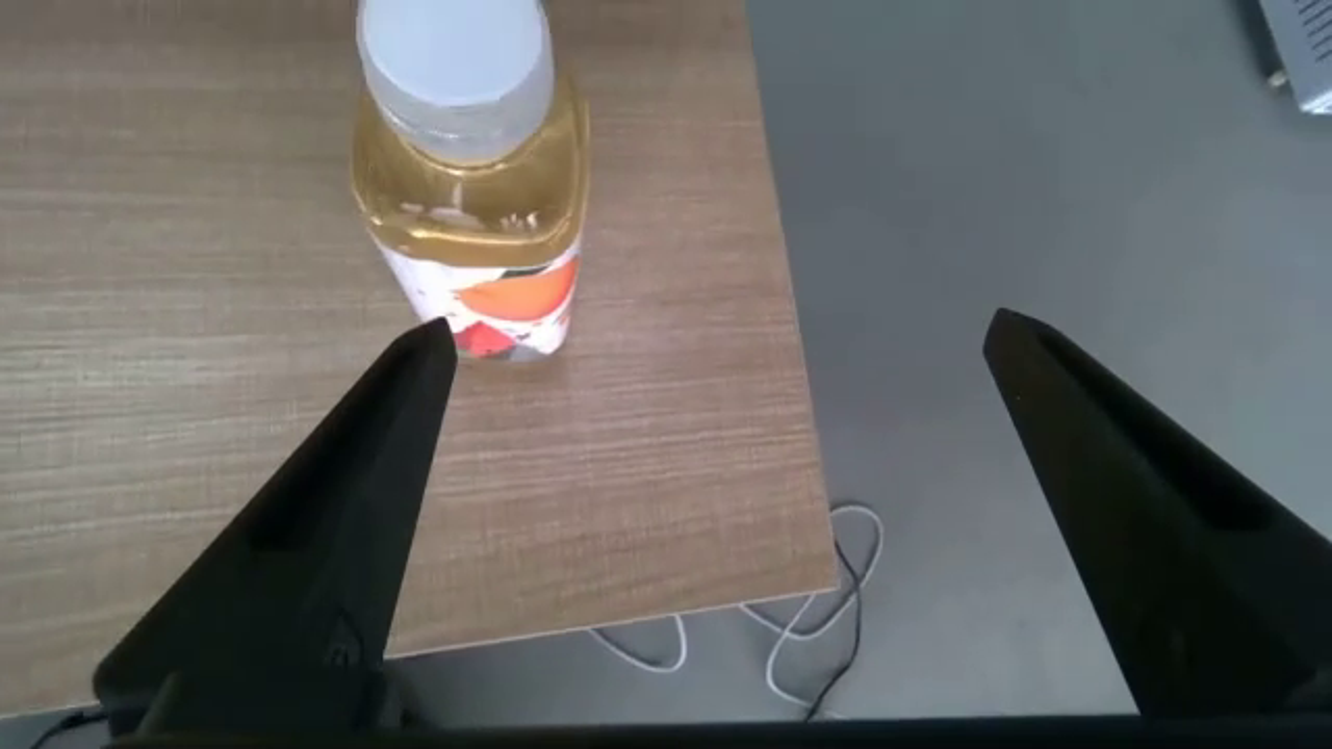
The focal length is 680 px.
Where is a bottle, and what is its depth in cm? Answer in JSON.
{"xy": [469, 142], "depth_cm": 14.8}
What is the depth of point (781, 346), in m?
0.336
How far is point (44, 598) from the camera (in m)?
0.248
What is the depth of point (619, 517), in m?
0.300
